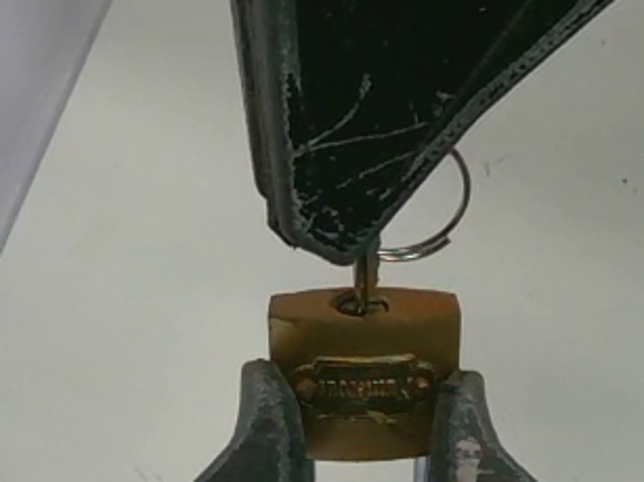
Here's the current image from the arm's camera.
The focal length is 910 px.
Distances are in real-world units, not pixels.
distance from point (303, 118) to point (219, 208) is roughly 20.8 in
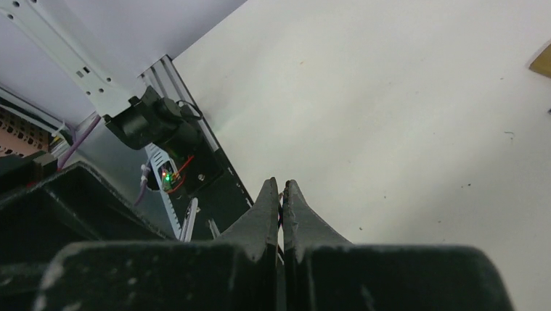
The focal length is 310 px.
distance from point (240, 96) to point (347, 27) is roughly 9.0 in
